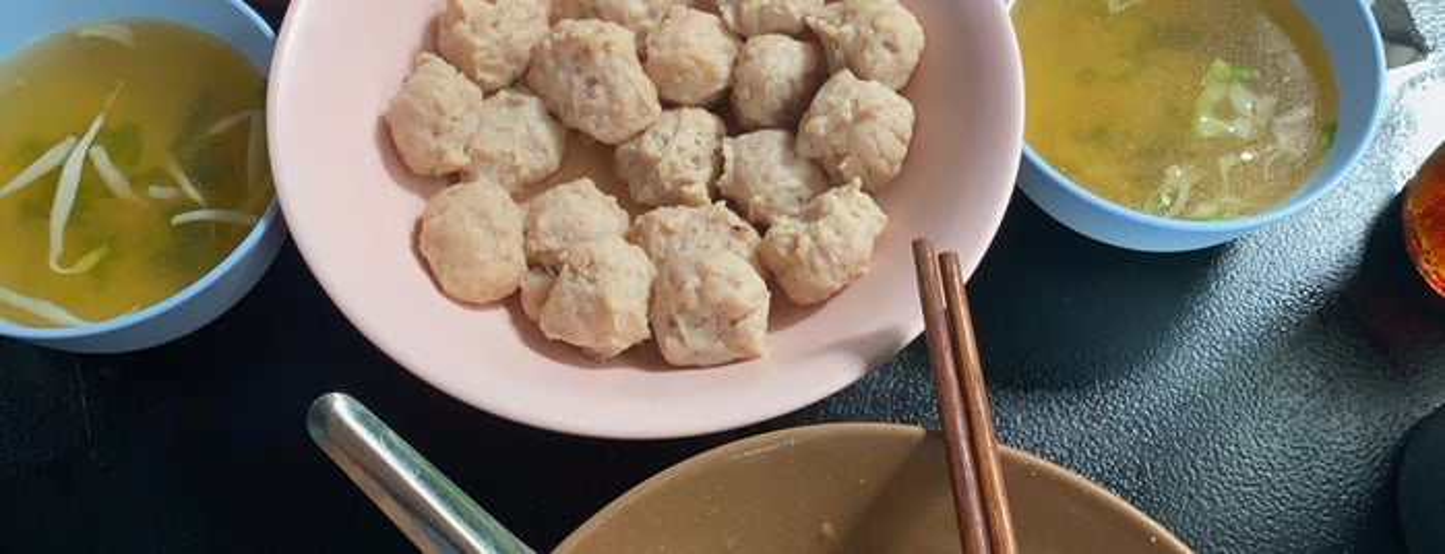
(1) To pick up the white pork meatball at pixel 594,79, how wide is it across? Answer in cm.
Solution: 3.0
